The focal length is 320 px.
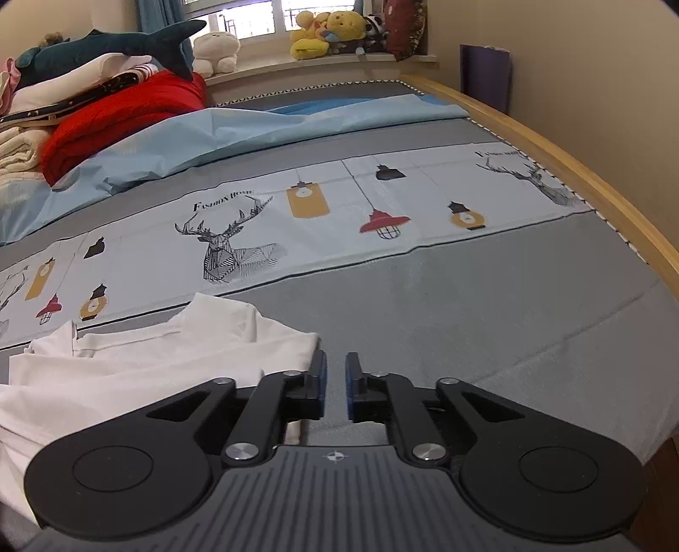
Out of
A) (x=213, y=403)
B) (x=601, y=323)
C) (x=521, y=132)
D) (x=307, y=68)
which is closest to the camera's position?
(x=213, y=403)

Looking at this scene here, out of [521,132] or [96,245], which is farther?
[521,132]

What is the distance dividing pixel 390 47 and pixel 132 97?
1102mm

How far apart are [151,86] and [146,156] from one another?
0.255 meters

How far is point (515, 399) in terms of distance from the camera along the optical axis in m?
0.260

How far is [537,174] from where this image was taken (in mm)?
561

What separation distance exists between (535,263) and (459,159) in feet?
1.116

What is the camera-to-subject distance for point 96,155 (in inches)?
26.76

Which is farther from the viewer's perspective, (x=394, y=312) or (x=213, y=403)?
(x=394, y=312)

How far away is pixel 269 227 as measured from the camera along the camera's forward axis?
49.0 centimetres

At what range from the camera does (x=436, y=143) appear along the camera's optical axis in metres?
0.685

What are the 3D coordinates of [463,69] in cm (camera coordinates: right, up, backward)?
(52.0, 88.3, -100.6)

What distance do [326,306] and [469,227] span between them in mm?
255

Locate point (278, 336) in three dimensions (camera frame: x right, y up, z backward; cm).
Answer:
(-6.4, -5.7, -33.8)

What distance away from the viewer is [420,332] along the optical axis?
1.080 ft

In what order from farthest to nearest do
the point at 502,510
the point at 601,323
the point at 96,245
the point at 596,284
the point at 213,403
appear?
the point at 96,245 > the point at 596,284 > the point at 601,323 > the point at 213,403 > the point at 502,510

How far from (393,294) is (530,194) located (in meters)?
0.381

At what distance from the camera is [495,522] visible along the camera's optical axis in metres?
0.036

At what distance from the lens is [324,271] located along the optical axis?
16.04 inches

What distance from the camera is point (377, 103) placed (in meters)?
0.902

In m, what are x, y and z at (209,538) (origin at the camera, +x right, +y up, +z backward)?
(-0.019, -0.038, -0.033)

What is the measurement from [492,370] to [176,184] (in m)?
0.731

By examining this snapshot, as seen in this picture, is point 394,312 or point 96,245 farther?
point 96,245
